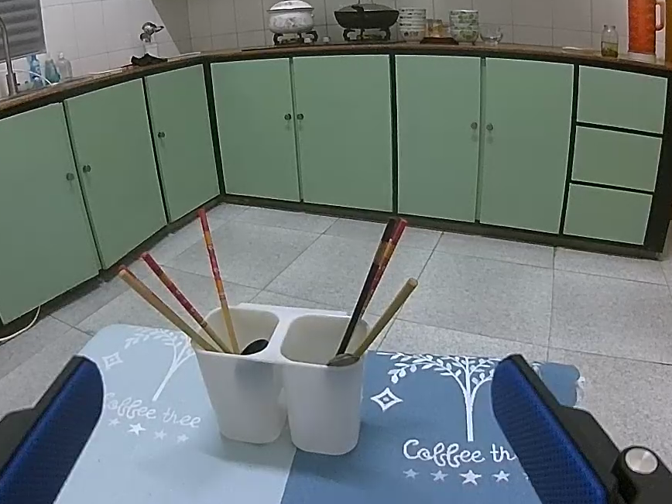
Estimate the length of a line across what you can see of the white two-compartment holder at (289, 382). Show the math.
Physical span ≈ 14.3 cm
Edges: (200, 369), (362, 386)
Span in pixels = √((362 − 200)² + (386 − 369)²) = 163 px
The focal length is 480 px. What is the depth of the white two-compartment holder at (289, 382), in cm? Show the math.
Depth = focal length × physical span / span in pixels = 480 × 14.3 / 163 = 42.1 cm
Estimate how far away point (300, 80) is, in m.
2.051
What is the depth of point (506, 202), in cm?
182.2
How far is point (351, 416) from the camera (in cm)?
40.2
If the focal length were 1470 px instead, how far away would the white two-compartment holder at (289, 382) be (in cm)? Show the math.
Depth = focal length × physical span / span in pixels = 1470 × 14.3 / 163 = 129.0 cm
